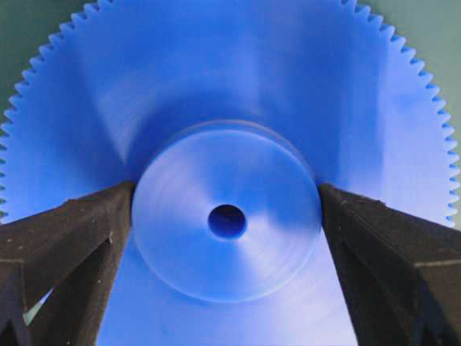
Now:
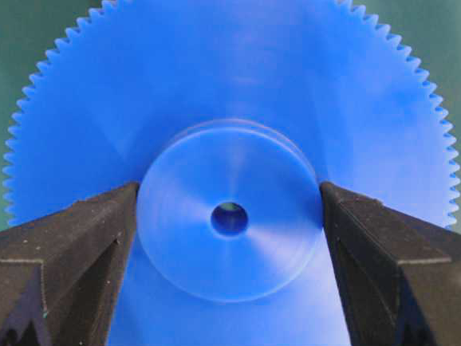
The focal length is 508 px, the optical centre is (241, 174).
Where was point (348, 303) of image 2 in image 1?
on the gripper
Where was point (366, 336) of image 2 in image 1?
on the gripper
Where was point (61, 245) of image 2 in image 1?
on the gripper
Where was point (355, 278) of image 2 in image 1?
on the gripper
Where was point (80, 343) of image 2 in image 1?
on the gripper
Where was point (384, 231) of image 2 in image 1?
on the gripper
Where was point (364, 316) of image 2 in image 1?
on the gripper
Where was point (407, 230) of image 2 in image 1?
on the gripper
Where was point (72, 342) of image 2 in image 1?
on the gripper
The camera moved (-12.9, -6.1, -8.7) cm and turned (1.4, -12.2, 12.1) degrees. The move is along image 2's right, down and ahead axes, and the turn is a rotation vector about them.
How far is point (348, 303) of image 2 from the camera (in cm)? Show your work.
In image 1: it moves with the camera, so can't triangulate
Depth by eye ≈ 13.5 cm
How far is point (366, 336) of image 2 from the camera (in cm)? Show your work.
In image 1: it moves with the camera, so can't triangulate
Depth by eye ≈ 12.6 cm
